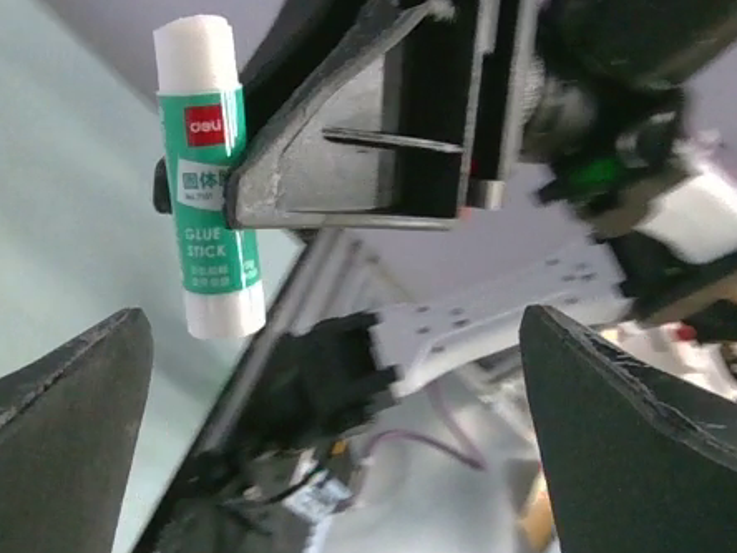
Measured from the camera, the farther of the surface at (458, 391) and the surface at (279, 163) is the surface at (458, 391).
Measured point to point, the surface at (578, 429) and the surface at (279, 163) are 90 mm apart.
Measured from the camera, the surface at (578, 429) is 118 mm away.
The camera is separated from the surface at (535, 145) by 278 mm.
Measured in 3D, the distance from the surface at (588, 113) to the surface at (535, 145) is 35 mm.
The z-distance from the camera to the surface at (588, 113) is 295 mm.
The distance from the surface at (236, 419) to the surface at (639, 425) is 552 mm.
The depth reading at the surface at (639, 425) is 94 mm.
